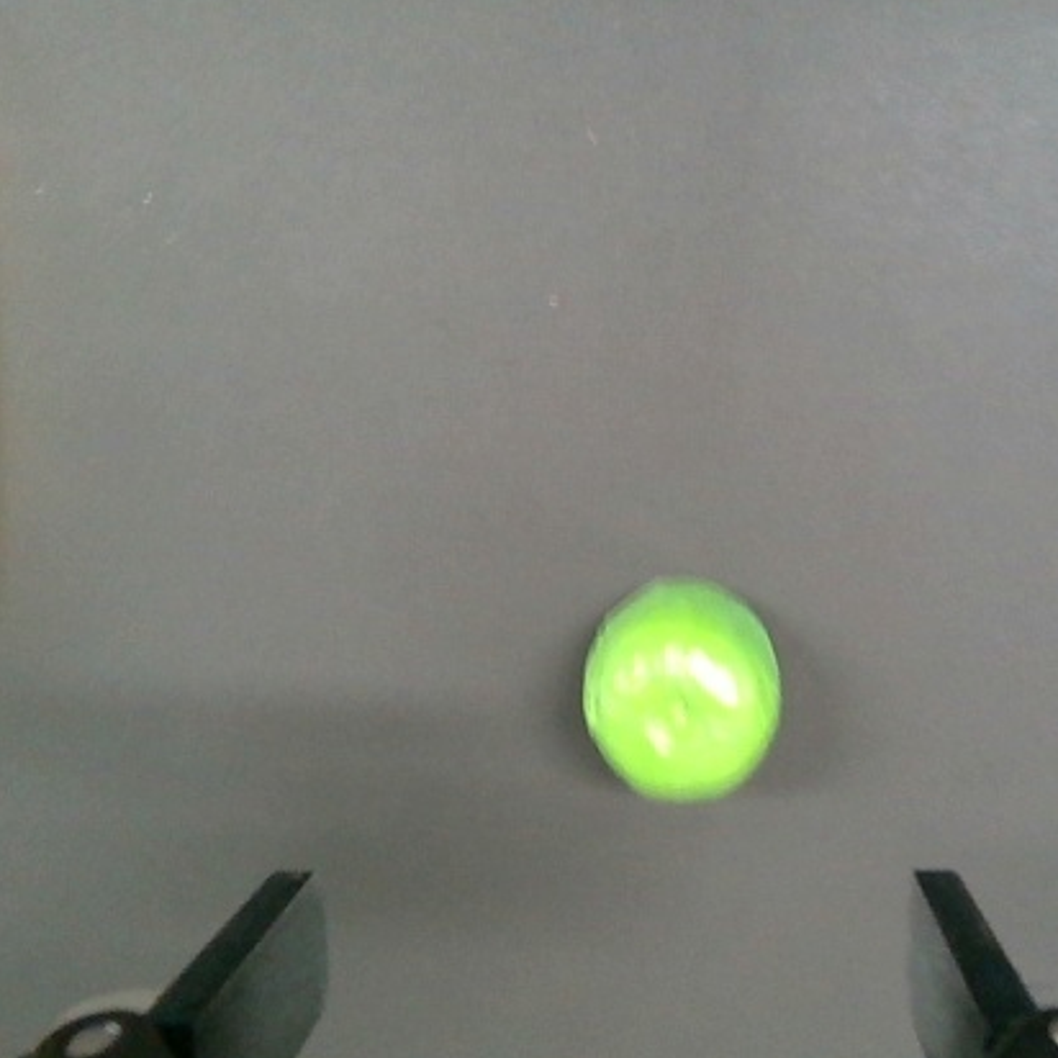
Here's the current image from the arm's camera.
Prompt: Does a 140 mm opening suffice to grasp the apple across its width? Format: JSON
Response: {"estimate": true}

